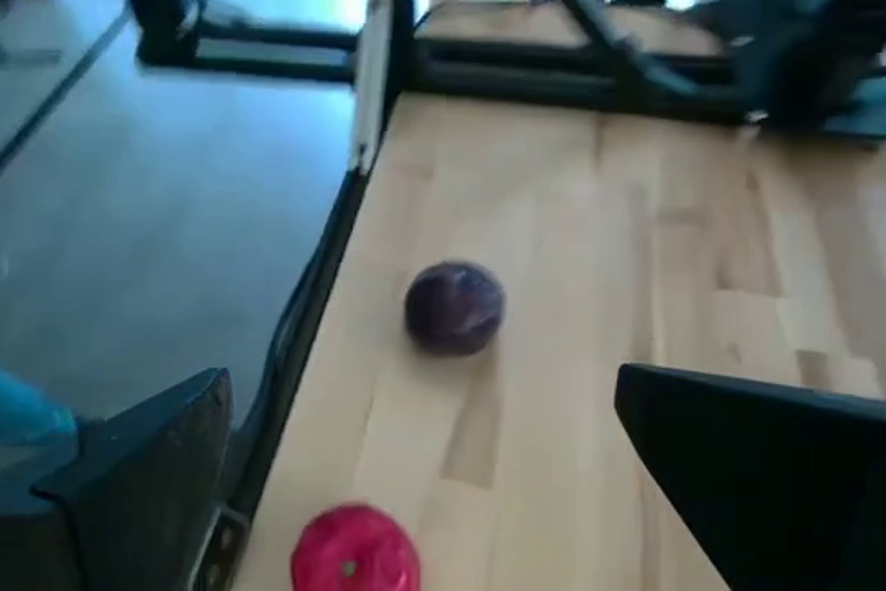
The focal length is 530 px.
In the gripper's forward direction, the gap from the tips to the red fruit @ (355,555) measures 3.7 inches.
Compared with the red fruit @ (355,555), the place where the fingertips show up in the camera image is higher.
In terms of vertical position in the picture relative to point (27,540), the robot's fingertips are further up.
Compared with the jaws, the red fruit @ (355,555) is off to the left.
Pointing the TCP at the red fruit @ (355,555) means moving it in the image down.
